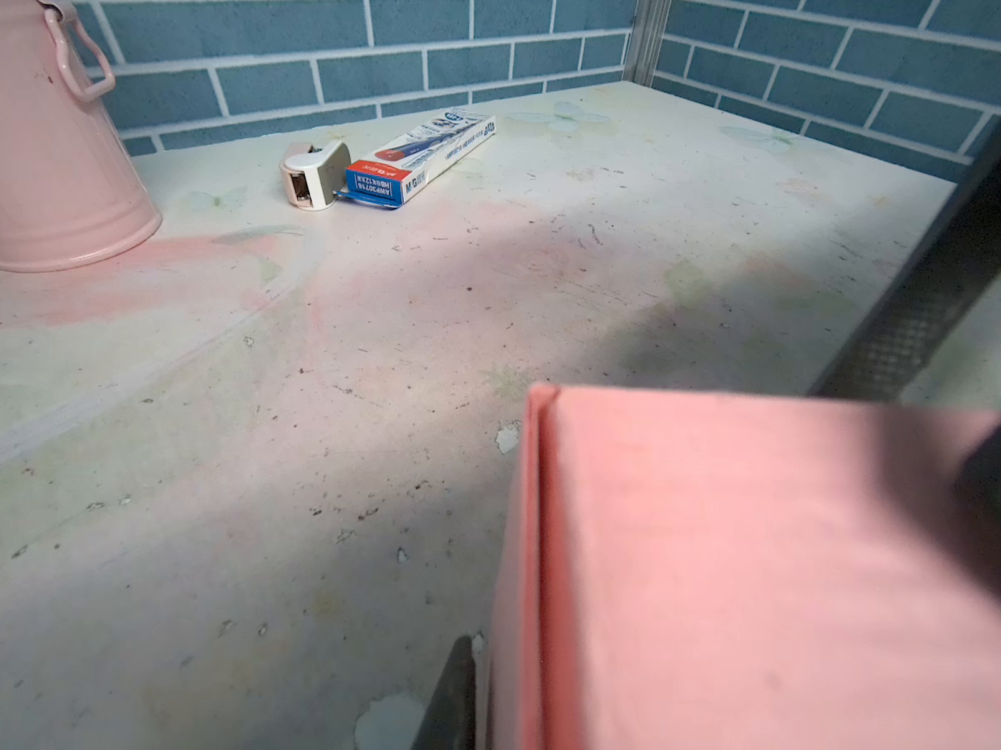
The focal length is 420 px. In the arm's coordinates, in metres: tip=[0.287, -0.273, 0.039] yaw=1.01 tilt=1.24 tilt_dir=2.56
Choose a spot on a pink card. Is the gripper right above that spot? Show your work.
Pink card: pixel (757, 585)
Going straight down, the gripper lands at: (484, 694)
Gap right in the image ≈ 0.031 m
Gap up in the image ≈ -0.006 m, after correcting for the viewing angle (in raw pixels, the point is above the landing spot)
Image right, in the arm's axes = (cos(yaw), sin(yaw)) = (cos(1.01), sin(1.01)) = (0.532, 0.847)
Image up, in the arm's axes = (-sin(yaw), cos(yaw)) = (-0.847, 0.532)
Move = gap right * image right + gap up * image up = 0.031 * (0.532, 0.847) + (-0.006) * (-0.847, 0.532) = (0.022, 0.023) m
New position = tip + move = (0.287, -0.273) + (0.022, 0.023) = (0.309, -0.250) m
Length of the move = sqrt(0.022^2 + 0.023^2) = 0.032 m
Lined up (within 0.02 m)? 0.032 >= 0.02, so no
